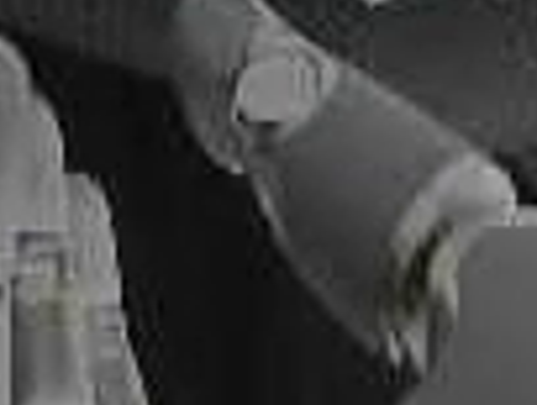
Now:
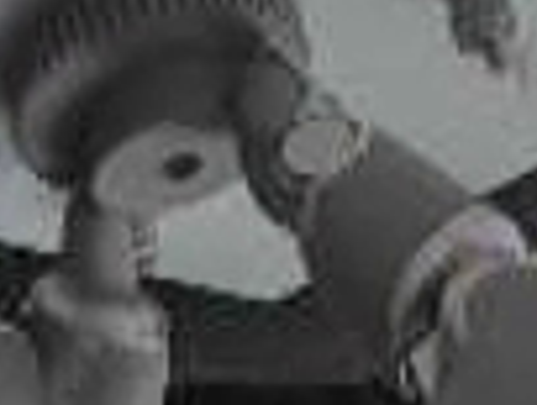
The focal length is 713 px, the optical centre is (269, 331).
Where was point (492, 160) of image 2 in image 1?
out of view
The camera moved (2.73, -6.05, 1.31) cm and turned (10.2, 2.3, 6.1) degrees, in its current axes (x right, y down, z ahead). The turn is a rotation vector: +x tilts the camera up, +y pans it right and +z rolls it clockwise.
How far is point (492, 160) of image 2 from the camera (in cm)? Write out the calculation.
Match in image 1: out of view, so can't triangulate
Depth ≈ 25.1 cm
